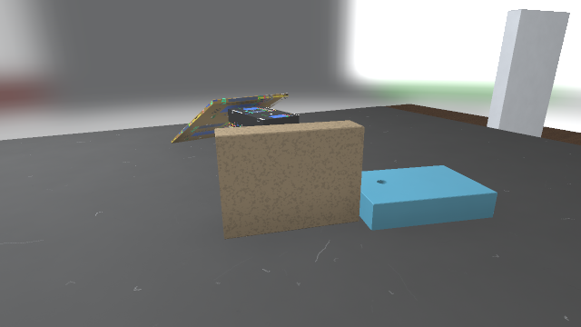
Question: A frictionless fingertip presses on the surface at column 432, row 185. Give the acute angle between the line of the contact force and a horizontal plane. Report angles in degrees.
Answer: Roughly 90 degrees.

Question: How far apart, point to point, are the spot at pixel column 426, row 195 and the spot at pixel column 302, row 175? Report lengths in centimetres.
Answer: Roughly 11.5 cm.

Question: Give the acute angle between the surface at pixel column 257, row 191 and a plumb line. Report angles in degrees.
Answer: Roughly 0 degrees.

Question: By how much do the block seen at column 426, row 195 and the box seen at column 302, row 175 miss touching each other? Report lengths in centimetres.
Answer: Roughly 0.5 cm.

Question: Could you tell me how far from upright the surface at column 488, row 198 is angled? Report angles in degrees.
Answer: Roughly 1 degree.

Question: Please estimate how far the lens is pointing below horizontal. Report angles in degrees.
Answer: Roughly 18 degrees.

